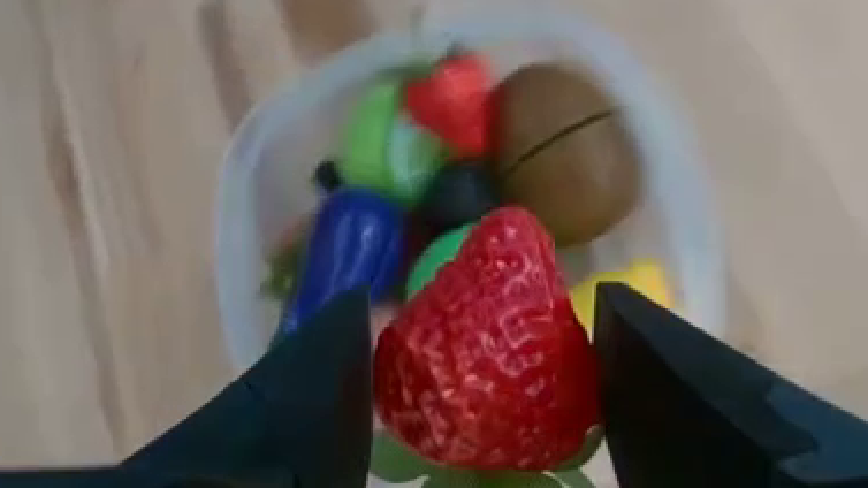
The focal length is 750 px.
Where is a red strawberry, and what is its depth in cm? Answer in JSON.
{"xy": [486, 362], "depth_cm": 9.6}
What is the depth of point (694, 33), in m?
0.291
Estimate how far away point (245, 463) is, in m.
0.060
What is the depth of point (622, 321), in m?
0.091
